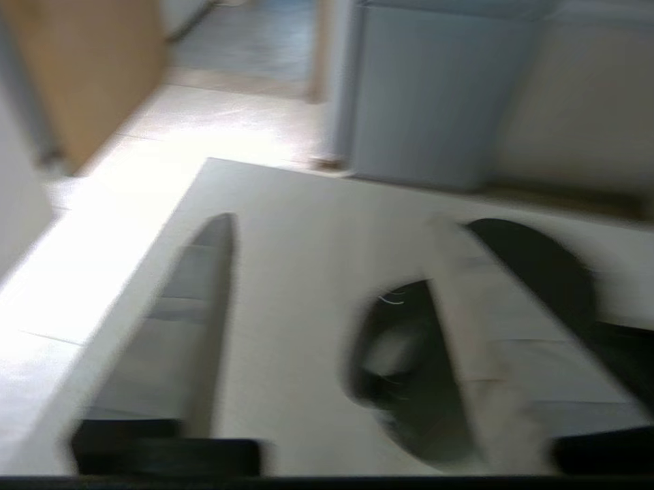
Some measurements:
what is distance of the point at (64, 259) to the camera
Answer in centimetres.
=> 151.8
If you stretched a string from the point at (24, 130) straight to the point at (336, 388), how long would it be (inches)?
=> 66.1
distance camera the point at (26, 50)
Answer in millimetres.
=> 1404
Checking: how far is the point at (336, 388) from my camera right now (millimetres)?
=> 506
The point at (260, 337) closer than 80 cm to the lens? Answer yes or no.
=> yes
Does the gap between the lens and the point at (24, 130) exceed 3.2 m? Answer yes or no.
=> no
